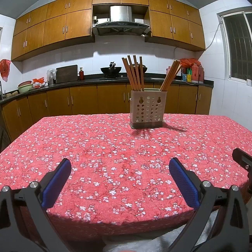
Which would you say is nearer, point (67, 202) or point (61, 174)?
point (61, 174)

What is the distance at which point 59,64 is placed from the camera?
172.0 cm

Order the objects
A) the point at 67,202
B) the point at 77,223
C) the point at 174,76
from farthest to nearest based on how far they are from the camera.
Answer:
the point at 174,76 → the point at 67,202 → the point at 77,223

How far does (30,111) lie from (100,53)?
1.539 metres

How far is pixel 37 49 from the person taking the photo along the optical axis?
4.112ft

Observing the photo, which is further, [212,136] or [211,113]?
[211,113]

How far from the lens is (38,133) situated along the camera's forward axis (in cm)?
39.9

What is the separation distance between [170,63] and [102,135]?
220.3 cm

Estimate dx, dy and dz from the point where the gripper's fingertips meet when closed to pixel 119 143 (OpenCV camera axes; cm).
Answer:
(-1.4, 1.7, 23.2)

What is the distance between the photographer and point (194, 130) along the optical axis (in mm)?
442

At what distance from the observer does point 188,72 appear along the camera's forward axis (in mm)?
1932

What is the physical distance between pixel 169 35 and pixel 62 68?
1.918 metres

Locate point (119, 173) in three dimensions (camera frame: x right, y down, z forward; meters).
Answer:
(-0.014, 0.105, 0.245)

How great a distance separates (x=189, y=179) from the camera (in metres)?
0.076

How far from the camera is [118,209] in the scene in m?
0.165

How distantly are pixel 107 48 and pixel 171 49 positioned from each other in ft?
3.959

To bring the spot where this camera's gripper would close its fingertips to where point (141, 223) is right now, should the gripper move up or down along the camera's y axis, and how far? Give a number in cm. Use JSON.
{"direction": "down", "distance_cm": 11.8}

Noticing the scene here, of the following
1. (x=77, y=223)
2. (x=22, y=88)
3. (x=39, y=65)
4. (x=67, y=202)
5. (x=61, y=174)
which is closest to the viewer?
(x=61, y=174)

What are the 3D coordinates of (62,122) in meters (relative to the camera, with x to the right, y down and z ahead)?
(-0.297, -0.016, 0.506)

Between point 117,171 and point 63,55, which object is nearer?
point 117,171

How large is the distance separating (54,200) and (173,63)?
1.436 feet

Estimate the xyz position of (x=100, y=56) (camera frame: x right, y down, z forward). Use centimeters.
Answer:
(-42.8, -120.9, 179.2)

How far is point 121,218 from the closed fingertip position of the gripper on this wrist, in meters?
0.115

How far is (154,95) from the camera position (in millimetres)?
410

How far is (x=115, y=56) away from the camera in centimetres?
182.3

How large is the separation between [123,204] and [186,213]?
117 mm

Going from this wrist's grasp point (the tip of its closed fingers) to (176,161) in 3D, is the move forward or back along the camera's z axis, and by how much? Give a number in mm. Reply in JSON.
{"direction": "back", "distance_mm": 27}
